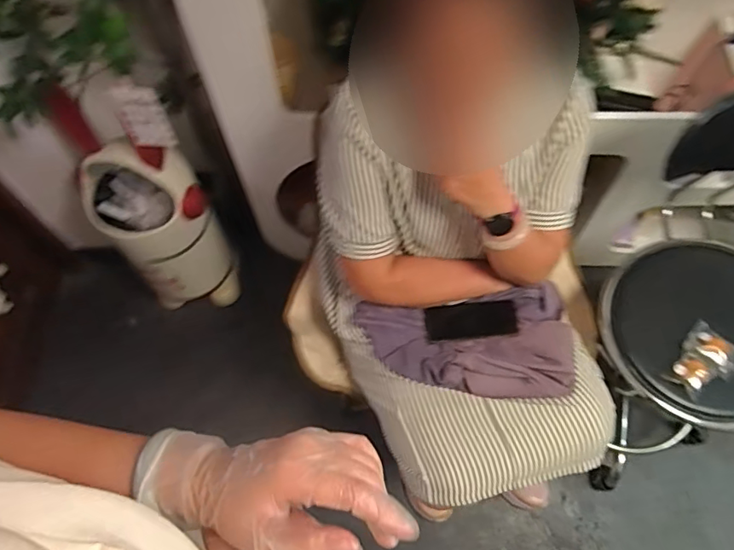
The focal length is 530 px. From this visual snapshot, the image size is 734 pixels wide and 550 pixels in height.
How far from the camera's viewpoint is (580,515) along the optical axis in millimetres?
1330

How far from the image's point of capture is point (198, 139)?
1.464 metres

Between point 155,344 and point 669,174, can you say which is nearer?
point 669,174

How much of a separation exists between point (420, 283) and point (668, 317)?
0.476m

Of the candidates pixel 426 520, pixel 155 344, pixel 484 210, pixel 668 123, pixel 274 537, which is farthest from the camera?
pixel 155 344

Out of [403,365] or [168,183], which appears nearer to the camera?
[403,365]

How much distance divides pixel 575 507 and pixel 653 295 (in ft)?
2.132

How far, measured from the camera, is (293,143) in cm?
114.5

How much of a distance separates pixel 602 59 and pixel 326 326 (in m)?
0.757

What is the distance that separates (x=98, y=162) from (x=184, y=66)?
0.305 m

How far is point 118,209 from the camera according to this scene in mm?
1237

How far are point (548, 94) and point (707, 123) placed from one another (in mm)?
251

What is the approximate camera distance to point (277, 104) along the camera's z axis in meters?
1.051

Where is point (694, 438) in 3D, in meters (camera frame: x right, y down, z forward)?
(0.845, 0.425, 1.348)

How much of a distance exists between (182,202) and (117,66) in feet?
1.669

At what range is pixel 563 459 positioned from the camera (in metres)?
0.885

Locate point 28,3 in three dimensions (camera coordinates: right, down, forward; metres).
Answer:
(-0.470, -0.372, 0.783)

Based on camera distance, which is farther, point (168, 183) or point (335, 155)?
point (168, 183)

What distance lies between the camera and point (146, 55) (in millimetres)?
1230

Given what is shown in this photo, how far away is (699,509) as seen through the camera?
1338mm

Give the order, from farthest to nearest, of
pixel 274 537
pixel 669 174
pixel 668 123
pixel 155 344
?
pixel 155 344 → pixel 668 123 → pixel 669 174 → pixel 274 537

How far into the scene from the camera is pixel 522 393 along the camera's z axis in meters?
0.893

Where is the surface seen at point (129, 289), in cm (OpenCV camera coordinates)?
(-73.3, 4.9, 164.4)
